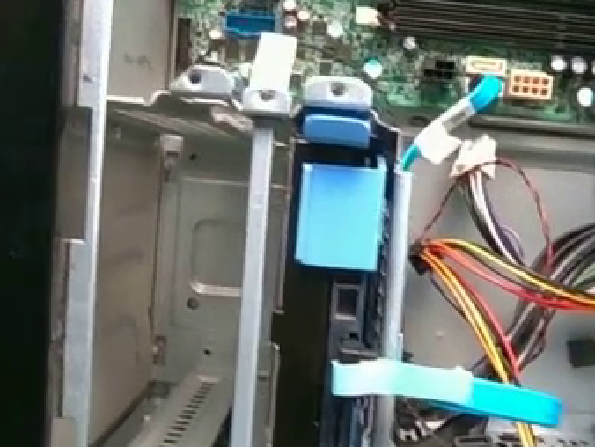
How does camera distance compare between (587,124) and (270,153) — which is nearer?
(270,153)

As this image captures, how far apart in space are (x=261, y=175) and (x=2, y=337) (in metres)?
0.073

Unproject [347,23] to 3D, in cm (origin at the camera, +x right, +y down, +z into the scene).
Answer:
(2.3, -8.9, 31.2)

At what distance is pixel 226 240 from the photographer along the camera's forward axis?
1.106ft

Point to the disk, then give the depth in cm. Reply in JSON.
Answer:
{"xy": [335, 338], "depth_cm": 18.4}

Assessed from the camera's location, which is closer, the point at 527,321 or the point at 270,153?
the point at 270,153

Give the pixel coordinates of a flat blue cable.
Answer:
(449, 391)

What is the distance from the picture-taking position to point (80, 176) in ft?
0.566

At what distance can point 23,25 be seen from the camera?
164 mm

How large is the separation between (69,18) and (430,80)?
0.181 m

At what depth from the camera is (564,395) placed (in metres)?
0.332

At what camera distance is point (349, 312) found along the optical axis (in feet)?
0.606

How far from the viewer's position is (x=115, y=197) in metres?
0.266

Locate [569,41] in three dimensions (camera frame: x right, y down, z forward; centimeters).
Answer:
(12.1, -8.1, 30.2)

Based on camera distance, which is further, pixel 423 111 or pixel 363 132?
pixel 423 111

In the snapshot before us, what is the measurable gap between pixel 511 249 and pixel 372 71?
99 mm

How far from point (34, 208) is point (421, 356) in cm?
21.9

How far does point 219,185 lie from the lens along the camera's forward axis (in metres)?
0.335

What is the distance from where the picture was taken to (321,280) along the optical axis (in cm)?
18.3
